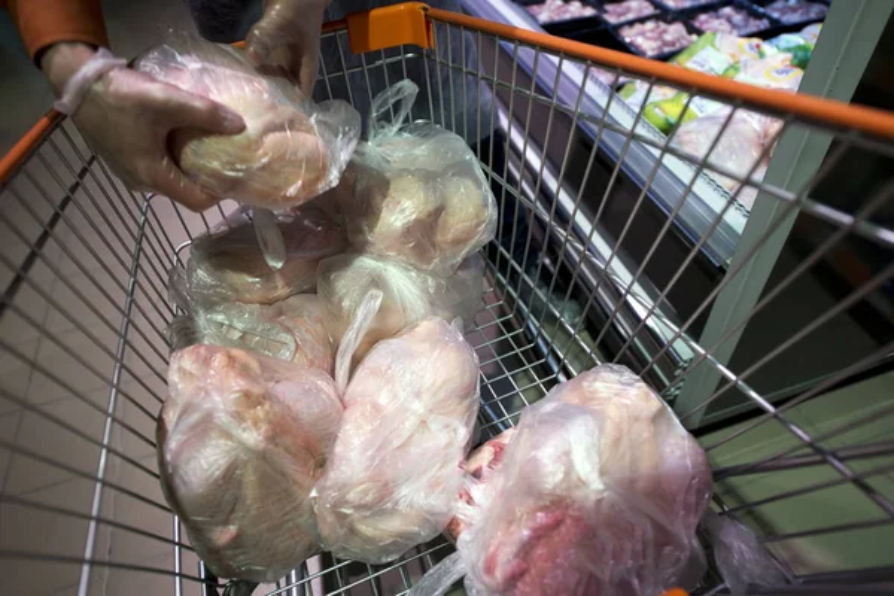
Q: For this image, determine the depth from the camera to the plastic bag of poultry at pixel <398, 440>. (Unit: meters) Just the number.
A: 0.564
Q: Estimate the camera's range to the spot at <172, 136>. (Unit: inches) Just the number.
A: 21.1
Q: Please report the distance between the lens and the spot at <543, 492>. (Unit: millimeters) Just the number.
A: 494
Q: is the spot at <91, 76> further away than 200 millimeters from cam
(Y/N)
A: Y
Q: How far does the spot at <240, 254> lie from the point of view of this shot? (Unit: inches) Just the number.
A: 27.2
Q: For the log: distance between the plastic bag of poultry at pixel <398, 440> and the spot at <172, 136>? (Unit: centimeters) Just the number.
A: 33.6
